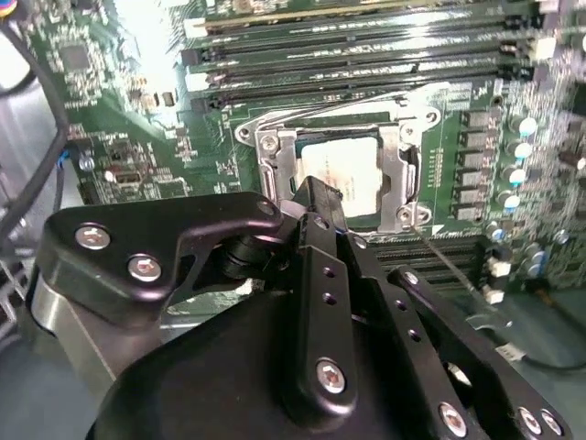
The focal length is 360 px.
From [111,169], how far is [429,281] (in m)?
0.196

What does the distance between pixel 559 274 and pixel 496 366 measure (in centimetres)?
17.6

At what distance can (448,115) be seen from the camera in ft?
0.596

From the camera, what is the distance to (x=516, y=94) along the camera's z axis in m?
0.177

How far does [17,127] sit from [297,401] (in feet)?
0.738

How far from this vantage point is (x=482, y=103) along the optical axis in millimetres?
179

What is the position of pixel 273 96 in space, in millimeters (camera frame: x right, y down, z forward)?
(-9, -59, 177)

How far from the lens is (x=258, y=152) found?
0.187 m

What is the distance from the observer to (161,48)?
169 millimetres

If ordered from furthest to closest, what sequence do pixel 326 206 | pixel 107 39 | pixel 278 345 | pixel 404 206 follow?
pixel 404 206 → pixel 107 39 → pixel 326 206 → pixel 278 345

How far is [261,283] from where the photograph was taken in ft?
0.390

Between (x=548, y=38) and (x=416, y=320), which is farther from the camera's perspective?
(x=548, y=38)

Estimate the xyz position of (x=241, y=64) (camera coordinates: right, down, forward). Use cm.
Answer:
(-2.4, -7.1, 16.9)

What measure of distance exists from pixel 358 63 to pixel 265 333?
0.138 m

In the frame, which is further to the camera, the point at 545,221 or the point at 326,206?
the point at 545,221

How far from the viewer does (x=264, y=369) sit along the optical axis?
69 millimetres

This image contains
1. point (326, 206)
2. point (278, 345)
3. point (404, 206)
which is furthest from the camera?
point (404, 206)

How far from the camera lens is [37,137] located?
20.4cm

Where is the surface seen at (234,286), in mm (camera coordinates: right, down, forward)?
(-17, 21, 112)

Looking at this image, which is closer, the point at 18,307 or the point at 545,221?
the point at 545,221

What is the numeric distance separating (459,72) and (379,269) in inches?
4.41

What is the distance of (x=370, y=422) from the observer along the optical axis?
68 millimetres

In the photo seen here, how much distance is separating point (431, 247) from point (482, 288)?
0.133ft
